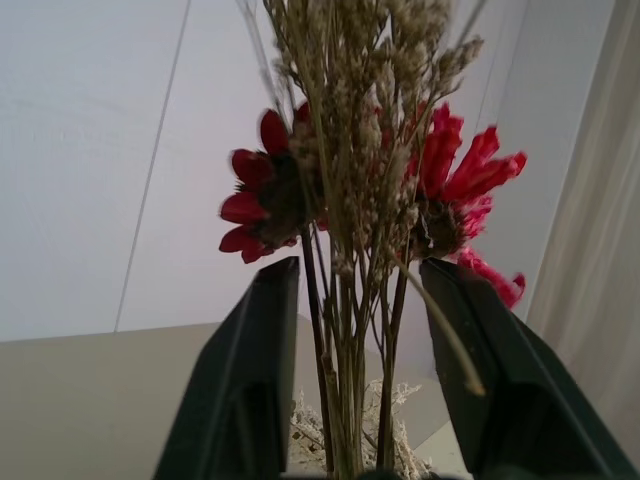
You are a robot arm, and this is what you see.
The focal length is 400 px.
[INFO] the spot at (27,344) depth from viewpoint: 0.474 metres.
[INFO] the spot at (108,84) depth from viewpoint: 0.474 metres.
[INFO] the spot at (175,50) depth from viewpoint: 0.528 metres.
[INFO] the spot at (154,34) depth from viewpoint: 0.502 metres.
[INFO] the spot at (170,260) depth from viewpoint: 0.601 metres.
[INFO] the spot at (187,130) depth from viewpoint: 0.570 metres.
